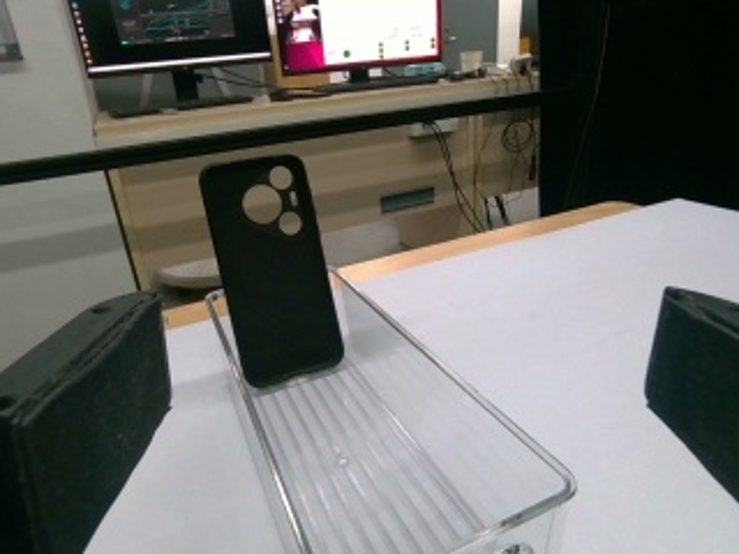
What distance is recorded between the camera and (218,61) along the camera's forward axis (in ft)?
5.51

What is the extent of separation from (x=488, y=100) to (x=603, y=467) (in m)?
1.22

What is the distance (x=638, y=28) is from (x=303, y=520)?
160.2cm

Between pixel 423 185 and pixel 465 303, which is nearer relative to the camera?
pixel 465 303

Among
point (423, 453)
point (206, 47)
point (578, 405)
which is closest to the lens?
point (423, 453)

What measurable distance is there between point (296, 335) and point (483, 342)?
153 mm

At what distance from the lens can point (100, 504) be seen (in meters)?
0.07

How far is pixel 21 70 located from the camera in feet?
3.74

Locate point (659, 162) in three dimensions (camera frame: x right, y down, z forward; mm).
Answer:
(822, -325, 1444)

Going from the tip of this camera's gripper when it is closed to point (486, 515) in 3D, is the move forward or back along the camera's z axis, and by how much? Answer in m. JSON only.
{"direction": "forward", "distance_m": 0.138}

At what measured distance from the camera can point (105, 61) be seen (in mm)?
1549

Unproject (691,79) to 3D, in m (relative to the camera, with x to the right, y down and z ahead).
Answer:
(0.833, -0.512, 1.317)

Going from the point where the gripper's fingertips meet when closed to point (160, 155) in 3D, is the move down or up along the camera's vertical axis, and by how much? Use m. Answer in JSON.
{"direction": "up", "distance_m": 0.269}

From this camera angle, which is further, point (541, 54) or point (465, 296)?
point (541, 54)

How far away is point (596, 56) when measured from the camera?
4.657 feet

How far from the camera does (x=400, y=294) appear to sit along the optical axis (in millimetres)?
505

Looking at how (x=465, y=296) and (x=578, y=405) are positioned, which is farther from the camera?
(x=465, y=296)

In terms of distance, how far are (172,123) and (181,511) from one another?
49.51 inches

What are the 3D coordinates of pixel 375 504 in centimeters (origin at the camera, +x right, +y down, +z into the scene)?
(0.3, 12.2, 26.8)

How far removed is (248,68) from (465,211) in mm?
1068

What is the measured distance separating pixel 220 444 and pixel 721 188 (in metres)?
1.42

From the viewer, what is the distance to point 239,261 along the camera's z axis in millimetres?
361

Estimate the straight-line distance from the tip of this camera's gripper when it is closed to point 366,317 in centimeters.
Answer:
23.2

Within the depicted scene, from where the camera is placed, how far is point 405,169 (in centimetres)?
169.3

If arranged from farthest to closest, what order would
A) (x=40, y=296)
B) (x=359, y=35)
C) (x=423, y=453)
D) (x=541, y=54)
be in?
(x=359, y=35)
(x=541, y=54)
(x=40, y=296)
(x=423, y=453)

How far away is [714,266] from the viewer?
1.676ft

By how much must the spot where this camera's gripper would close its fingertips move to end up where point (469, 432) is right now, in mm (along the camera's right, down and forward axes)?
(43, 68, 129)
